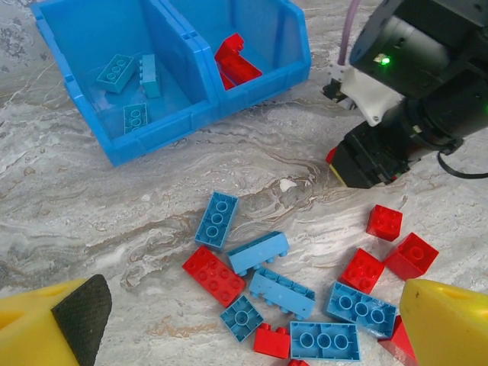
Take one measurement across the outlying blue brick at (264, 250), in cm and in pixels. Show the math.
Actual size ≈ 6.3 cm
Opposite edges: (232, 265), (287, 240)
Apparent size = √((287 - 232)² + (265 - 240)²) = 60 px
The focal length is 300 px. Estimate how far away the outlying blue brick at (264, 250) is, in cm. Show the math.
Depth = focal length · actual size / apparent size = 300 · 6.3 / 60 = 31.5 cm
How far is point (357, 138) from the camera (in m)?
0.293
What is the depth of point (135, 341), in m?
0.295
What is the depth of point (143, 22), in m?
0.471
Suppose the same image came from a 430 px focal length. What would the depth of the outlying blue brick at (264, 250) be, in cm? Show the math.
Depth = focal length · actual size / apparent size = 430 · 6.3 / 60 = 45.1 cm
